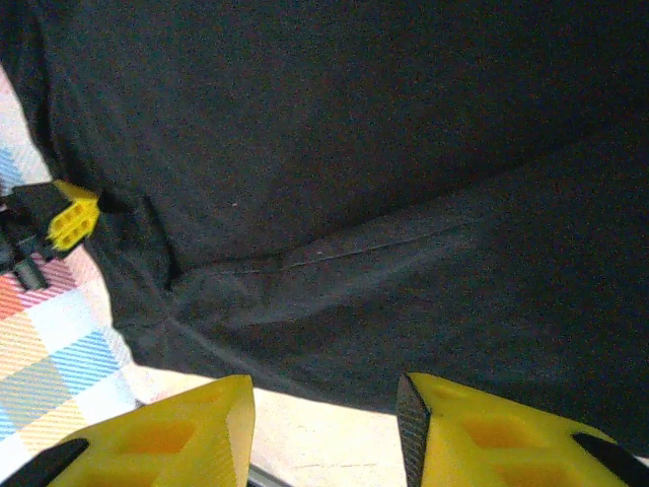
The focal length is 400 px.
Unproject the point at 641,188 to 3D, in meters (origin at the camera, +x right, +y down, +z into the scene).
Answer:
(0.100, -0.018, 0.123)

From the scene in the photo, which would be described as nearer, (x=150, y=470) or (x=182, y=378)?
(x=150, y=470)

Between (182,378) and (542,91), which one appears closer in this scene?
(542,91)

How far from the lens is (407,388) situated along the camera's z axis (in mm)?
84

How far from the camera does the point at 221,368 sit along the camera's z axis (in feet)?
1.279

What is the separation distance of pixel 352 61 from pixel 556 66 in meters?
0.079

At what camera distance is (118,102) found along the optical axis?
32.1 cm

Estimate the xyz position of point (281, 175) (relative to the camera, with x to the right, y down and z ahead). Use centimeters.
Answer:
(-2.2, -4.0, 22.8)

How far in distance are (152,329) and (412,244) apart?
38.2 centimetres

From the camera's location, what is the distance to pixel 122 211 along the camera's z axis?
1.304 feet

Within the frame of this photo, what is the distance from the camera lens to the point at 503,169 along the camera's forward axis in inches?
5.83

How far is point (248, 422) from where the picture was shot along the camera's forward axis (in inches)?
3.47

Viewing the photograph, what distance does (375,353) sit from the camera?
230mm

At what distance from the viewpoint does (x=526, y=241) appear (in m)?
0.152

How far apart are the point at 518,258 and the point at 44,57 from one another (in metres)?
0.448

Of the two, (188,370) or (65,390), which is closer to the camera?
(188,370)

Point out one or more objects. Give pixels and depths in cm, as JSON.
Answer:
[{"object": "t-shirt", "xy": [355, 152], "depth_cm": 18.8}]
